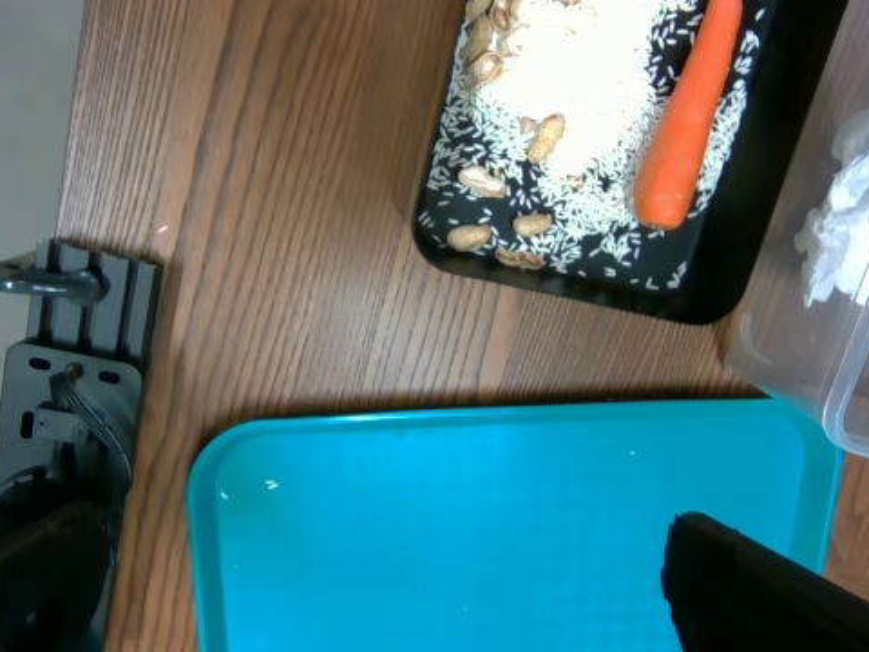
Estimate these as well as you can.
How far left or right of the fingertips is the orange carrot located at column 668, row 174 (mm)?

Something like 149mm to the right.

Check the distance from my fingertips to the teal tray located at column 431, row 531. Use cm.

29.9cm.

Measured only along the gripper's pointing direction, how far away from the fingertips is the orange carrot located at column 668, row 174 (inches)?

It's 9.6in.

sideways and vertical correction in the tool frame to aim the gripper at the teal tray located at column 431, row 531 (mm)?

Move the gripper 28mm to the right and 211mm down.

